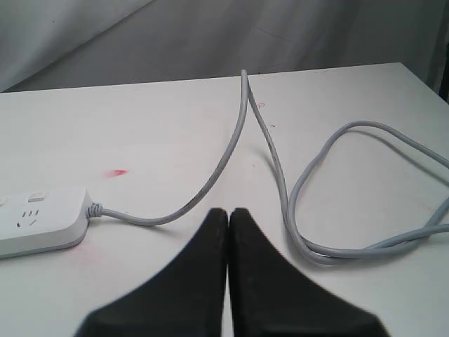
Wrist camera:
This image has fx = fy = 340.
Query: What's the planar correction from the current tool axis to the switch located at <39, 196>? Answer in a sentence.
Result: In the end effector's frame, pointing the fingers straight at the switch located at <39, 196> calls for a shift of 19.5 centimetres left and 9.8 centimetres down.
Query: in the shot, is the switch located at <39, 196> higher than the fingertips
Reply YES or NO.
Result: YES.
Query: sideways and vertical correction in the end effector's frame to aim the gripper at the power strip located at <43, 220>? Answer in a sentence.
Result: The alignment correction needed for the power strip located at <43, 220> in the tool frame is 17.5 centimetres left and 10.6 centimetres down.
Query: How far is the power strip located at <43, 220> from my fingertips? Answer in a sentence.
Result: Measured at the fingertips, my distance to the power strip located at <43, 220> is 28.4 centimetres.
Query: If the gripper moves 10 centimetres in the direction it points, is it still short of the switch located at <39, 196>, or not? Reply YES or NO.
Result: YES
